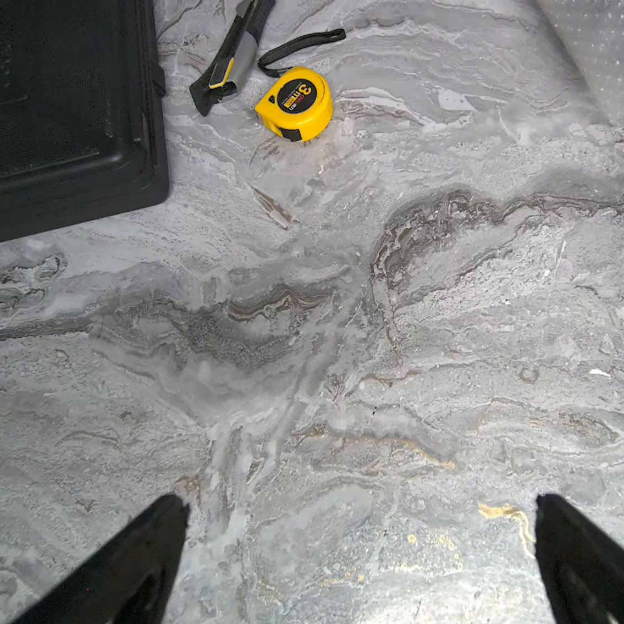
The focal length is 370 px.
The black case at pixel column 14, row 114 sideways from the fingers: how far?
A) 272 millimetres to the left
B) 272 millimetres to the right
A
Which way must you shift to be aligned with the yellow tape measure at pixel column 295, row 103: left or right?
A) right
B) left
B
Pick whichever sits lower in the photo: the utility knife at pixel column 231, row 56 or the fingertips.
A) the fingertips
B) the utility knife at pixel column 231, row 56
A
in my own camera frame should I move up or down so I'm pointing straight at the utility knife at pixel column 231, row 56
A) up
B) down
A
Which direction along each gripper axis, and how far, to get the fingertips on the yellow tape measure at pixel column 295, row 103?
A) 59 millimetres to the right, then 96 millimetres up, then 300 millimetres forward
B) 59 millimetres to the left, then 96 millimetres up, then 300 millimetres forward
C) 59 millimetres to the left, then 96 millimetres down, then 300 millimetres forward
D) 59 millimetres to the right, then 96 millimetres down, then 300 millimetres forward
B
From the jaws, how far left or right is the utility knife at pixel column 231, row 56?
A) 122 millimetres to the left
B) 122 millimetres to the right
A
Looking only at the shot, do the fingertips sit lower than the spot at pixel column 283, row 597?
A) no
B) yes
A
